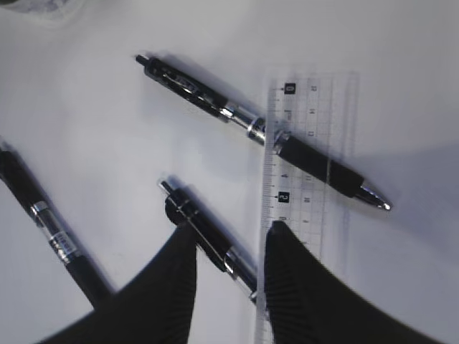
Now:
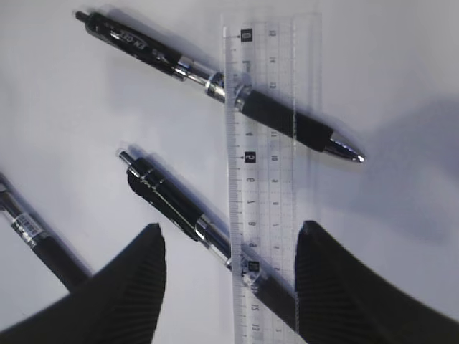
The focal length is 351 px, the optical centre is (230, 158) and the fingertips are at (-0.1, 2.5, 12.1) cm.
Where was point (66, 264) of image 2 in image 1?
[95, 282]
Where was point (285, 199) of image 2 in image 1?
[314, 239]
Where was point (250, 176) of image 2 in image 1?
[282, 214]
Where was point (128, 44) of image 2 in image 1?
[182, 88]
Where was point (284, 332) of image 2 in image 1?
out of view
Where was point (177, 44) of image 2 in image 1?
[224, 90]
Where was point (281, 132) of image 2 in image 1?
[315, 176]
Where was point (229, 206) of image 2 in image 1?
[259, 241]
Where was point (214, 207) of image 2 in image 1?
[243, 241]
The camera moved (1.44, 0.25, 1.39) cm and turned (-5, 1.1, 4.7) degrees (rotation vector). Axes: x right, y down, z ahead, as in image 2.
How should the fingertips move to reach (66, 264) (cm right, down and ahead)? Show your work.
Match in image 1: (95, 282)
Lens distortion: small
Without the rotation = (95, 282) rotated by (5, -1.1, -4.7) degrees = (100, 260)
Shift in x = 100 - 66 = 34 px
Pixels from centre = 100 - 230 = -130 px
Depth = (focal length * move right - pixels from centre * move ahead) / shift = (351 * 1.44 - (-130) * 1.39) / 34 = (505.44 - (-180.7)) / 34 = 686.14 / 34 = 20.2 cm
Right of the camera = (x - centre x) * depth / focal length = (66 - 230) * 20.2 / 351 = -9.4 cm
Down from the camera = (y - centre y) * depth / focal length = (264 - 158) * 20.2 / 351 = 6.1 cm
Offset = (right, down, depth) - fingertips = (-9.4, 6.1, 20.2) - (-0.1, 2.5, 12.1) = (-9.3, 3.6, 8.1) cm
Between the fingers? no
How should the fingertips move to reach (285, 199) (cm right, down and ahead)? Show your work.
Match in image 1: (314, 239)
Lens distortion: small
Without the rotation = (314, 239) rotated by (5, -1.1, -4.7) degrees = (311, 200)
Shift in x = 311 - 285 = 26 px
Pixels from centre = 311 - 230 = 81 px
Depth = (focal length * move right - pixels from centre * move ahead) / shift = (351 * 1.44 - 81 * 1.39) / 26 = (505.44 - 112.59) / 26 = 392.85 / 26 = 15.1 cm
Right of the camera = (x - centre x) * depth / focal length = (285 - 230) * 15.1 / 351 = 2.4 cm
Down from the camera = (y - centre y) * depth / focal length = (199 - 158) * 15.1 / 351 = 1.8 cm
Offset = (right, down, depth) - fingertips = (2.4, 1.8, 15.1) - (-0.1, 2.5, 12.1) = (2.5, -0.7, 3.0) cm
Between the fingers? no
